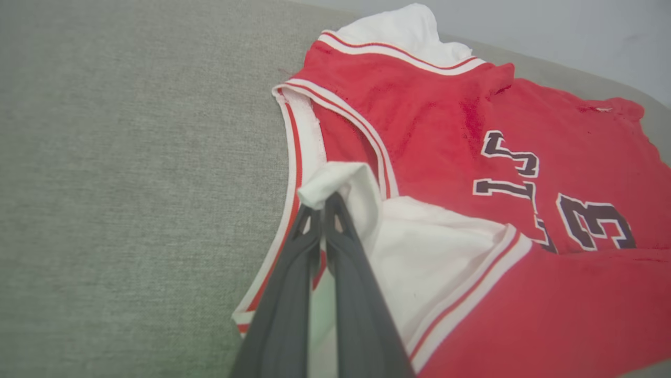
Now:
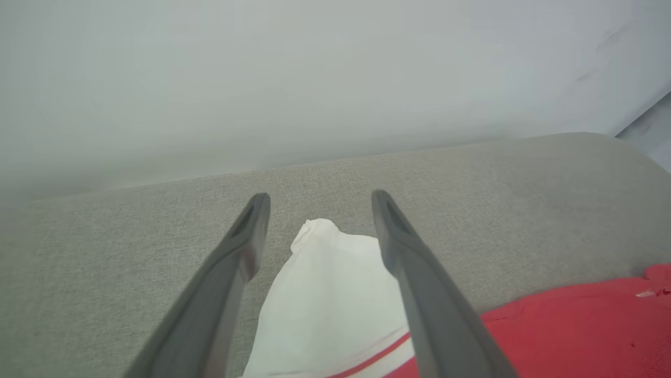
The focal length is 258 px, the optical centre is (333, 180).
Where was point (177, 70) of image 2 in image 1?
out of view
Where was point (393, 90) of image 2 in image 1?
out of view
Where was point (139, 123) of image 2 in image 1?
out of view
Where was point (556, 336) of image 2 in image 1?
[572, 165]
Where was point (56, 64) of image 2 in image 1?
out of view
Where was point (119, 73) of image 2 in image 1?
out of view
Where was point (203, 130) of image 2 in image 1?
out of view
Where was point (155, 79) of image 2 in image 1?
out of view
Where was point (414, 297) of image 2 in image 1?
on the gripper
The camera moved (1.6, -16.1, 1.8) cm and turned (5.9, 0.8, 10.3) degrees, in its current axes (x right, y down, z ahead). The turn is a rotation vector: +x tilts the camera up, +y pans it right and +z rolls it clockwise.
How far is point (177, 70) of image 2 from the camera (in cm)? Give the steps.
In image 1: out of view, so can't triangulate
Depth by eye ~ 33.6 cm
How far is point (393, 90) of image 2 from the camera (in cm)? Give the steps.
In image 1: out of view, so can't triangulate
Depth by eye ~ 43.4 cm
